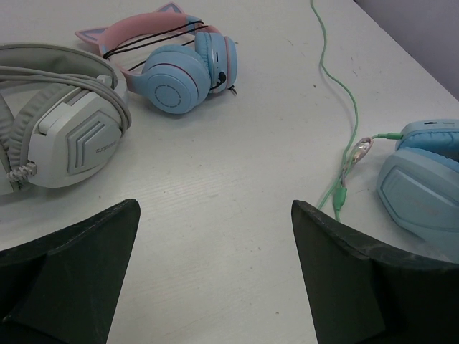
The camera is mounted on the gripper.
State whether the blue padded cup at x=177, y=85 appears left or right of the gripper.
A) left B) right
A
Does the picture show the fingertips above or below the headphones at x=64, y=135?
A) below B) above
A
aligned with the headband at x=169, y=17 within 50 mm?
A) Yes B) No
B
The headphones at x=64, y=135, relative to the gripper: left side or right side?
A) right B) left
B
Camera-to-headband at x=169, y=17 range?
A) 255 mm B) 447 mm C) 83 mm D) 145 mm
B
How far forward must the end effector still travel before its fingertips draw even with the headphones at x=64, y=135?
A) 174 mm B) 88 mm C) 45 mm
B
